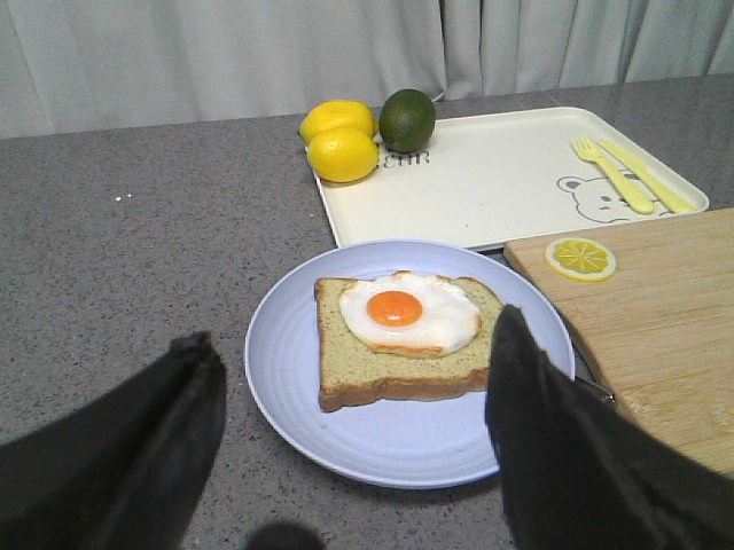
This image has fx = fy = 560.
grip width for the egg-topped slice at (408,314): 3.9 inches
the bread at (358,375) depth value: 14.6 inches
the egg-topped slice at (408,314) or the white tray at (496,180) farther away: the white tray
